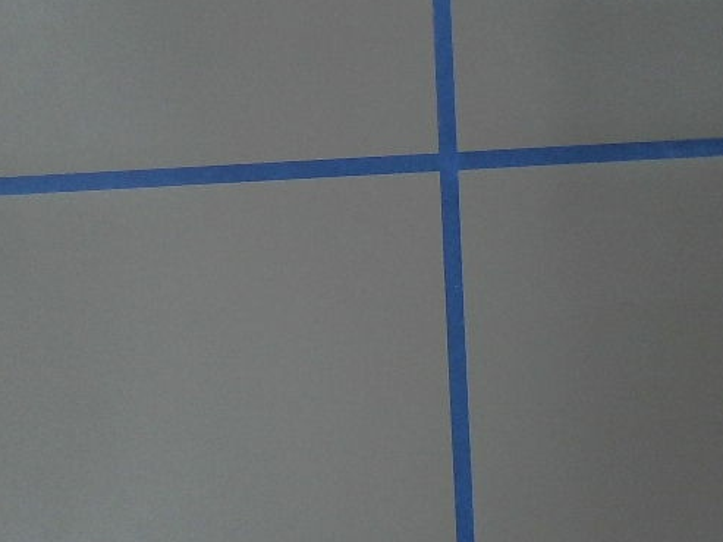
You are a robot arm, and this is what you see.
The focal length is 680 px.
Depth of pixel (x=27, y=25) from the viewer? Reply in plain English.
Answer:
Pixel (x=27, y=25) sits 0.37 metres from the camera.
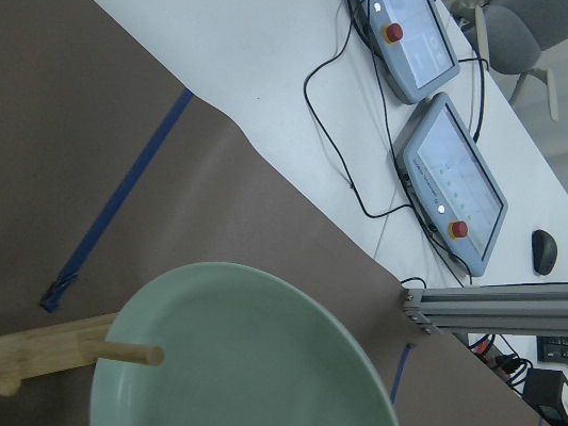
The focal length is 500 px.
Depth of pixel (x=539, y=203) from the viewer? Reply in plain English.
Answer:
Pixel (x=539, y=203) sits 1.23 metres from the camera.
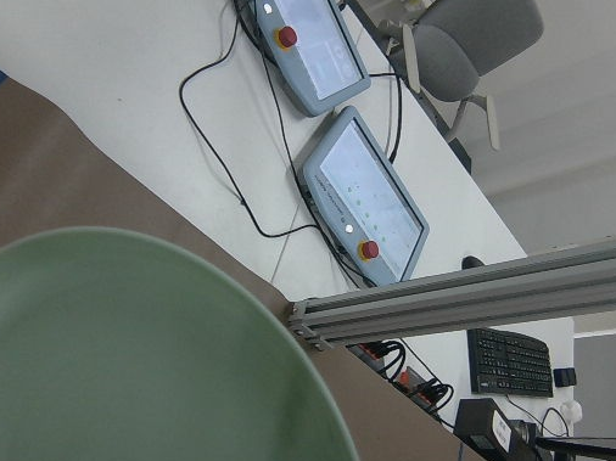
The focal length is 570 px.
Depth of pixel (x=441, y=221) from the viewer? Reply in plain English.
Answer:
Pixel (x=441, y=221) sits 1.22 metres from the camera.
